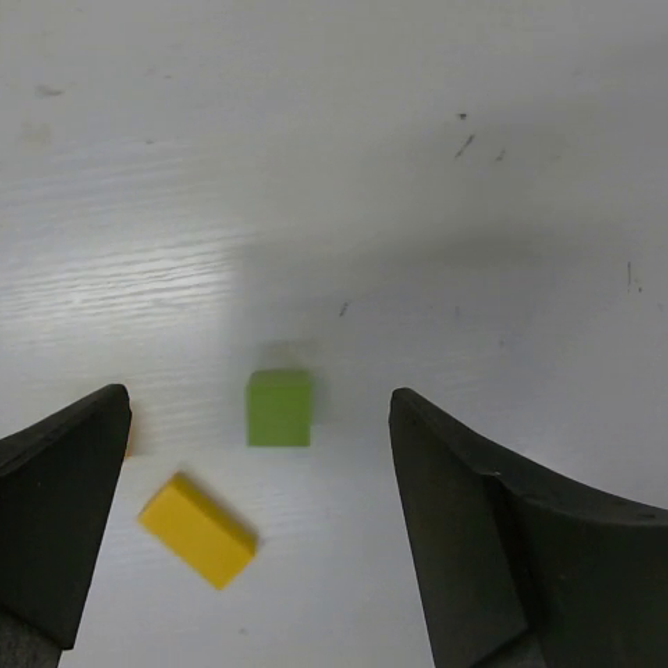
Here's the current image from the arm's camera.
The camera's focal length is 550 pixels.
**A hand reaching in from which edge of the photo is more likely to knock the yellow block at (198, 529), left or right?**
left

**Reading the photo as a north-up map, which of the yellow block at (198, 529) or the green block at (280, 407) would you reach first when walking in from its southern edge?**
the yellow block

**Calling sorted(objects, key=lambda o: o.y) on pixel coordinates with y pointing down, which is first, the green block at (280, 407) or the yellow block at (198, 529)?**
the green block

